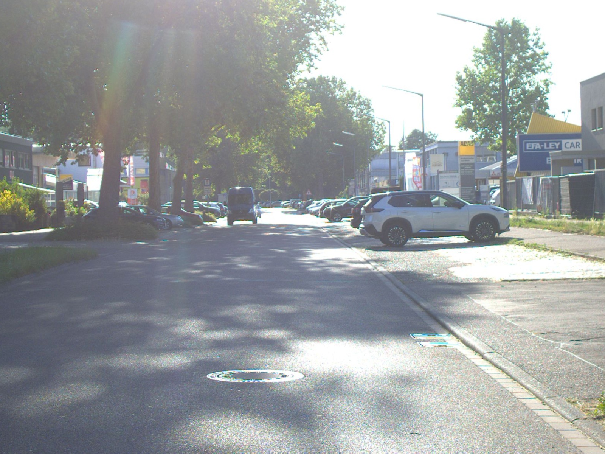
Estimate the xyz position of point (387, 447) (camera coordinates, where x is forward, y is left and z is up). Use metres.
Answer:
(8.19, -0.54, -1.38)

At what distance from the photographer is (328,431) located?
8.85 meters

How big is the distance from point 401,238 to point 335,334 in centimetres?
2428

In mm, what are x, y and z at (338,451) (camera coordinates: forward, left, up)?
(8046, -225, -1386)

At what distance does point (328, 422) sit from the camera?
9.12 metres

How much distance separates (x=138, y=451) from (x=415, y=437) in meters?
1.86

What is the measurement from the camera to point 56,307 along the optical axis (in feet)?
65.0

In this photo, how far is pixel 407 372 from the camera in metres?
12.0

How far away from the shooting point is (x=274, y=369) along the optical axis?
1215cm

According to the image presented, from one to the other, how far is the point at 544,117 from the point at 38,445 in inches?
2908

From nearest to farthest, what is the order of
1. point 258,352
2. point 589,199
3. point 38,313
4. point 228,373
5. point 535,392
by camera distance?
point 535,392 → point 228,373 → point 258,352 → point 38,313 → point 589,199

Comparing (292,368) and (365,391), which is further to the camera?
(292,368)

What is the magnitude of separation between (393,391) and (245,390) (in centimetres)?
125

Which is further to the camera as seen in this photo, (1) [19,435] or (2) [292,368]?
(2) [292,368]

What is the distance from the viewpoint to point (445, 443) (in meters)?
8.37

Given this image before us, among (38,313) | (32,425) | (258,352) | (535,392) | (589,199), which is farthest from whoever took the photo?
(589,199)

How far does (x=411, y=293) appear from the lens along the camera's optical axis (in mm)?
21578

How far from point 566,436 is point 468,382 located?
2715mm

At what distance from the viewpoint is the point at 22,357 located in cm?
1344

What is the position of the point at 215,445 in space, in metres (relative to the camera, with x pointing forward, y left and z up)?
(8.37, 0.56, -1.40)

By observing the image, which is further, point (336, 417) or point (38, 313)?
point (38, 313)

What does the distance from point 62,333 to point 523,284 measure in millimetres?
8806

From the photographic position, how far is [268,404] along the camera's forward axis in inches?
399
